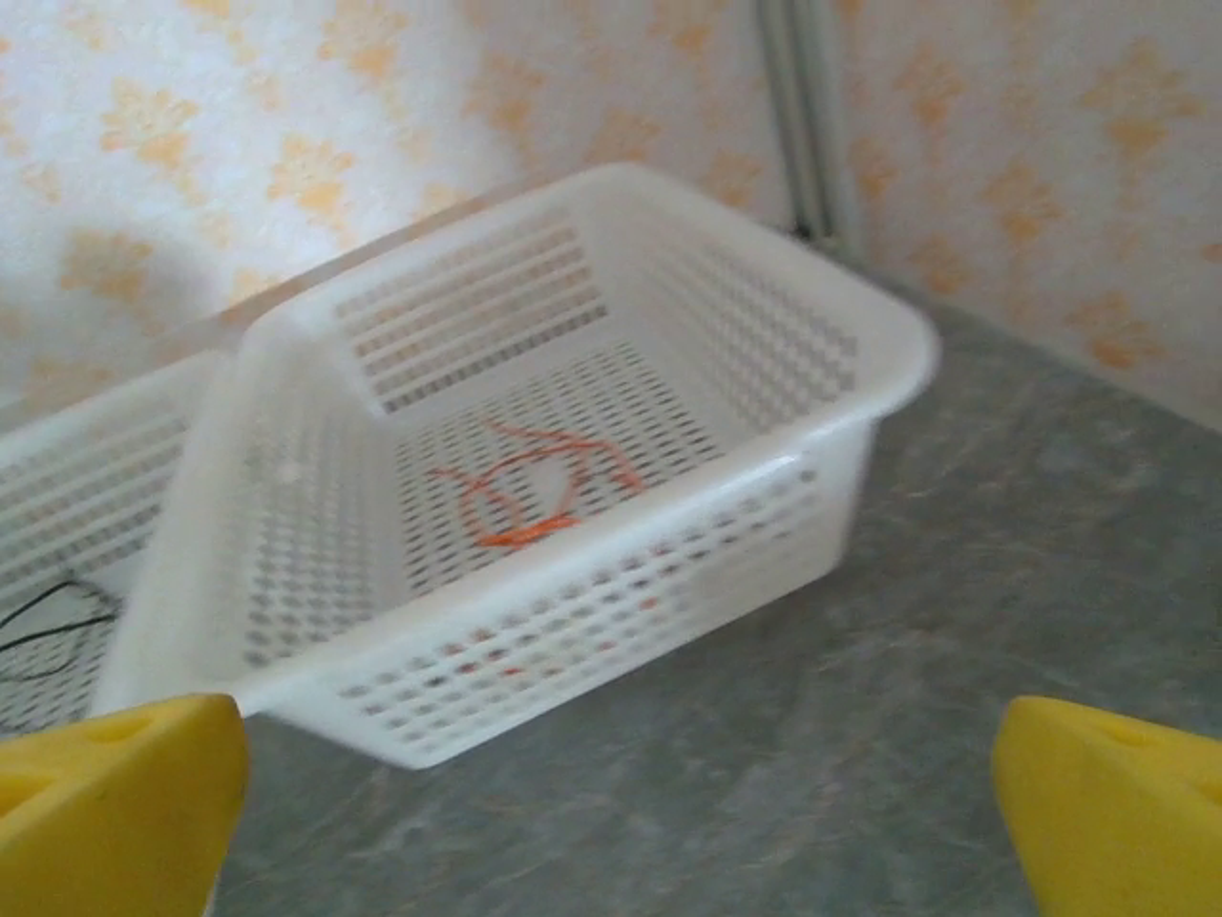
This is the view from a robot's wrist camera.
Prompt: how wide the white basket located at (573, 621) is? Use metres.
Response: 0.279 m

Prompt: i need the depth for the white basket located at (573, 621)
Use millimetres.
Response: 243 mm

